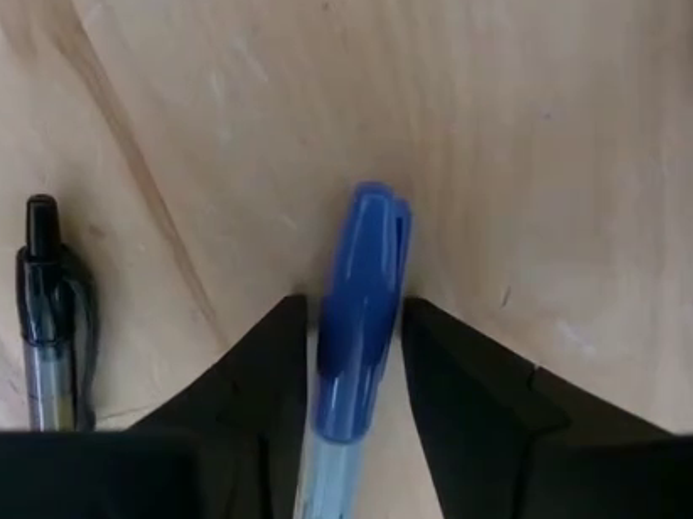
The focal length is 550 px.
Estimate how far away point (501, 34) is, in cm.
8.2
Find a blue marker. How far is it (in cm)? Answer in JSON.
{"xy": [351, 324], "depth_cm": 9.7}
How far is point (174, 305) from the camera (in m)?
0.105
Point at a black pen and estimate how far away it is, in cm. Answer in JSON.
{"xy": [53, 315], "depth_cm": 10.2}
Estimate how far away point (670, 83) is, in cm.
8.3
